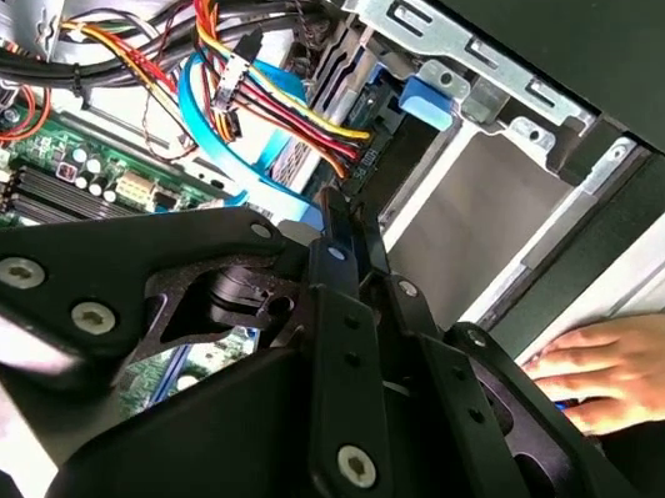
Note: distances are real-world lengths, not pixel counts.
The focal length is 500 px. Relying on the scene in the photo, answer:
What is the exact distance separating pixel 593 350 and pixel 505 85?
32.2 cm

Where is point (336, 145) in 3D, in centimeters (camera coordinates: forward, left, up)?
(16.0, -0.1, 3.3)

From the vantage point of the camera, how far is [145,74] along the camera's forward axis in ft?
0.711

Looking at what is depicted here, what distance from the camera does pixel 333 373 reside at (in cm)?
7.9

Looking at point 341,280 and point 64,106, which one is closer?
point 341,280

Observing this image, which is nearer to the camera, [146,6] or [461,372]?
[461,372]

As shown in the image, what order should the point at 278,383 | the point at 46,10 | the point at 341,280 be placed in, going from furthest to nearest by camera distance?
the point at 46,10, the point at 341,280, the point at 278,383

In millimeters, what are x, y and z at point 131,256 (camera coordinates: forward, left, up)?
(83, 34, -1)

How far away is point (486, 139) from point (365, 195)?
0.421 ft

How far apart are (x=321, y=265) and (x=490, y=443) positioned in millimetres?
51

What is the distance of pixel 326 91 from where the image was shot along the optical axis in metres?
0.207

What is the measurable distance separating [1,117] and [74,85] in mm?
76

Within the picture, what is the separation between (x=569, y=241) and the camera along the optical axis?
0.168 metres

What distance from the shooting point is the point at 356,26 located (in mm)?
222

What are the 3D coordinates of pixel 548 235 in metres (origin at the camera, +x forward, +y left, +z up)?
(0.172, -0.073, 0.005)

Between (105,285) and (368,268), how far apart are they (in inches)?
2.84

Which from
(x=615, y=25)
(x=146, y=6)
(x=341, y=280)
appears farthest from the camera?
(x=146, y=6)

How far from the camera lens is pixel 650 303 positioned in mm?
409

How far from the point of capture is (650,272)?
39.5 centimetres

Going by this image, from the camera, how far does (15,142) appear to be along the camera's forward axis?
28.8cm

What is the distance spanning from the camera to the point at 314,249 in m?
0.120

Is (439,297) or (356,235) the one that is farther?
(439,297)

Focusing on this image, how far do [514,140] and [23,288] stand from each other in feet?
0.502
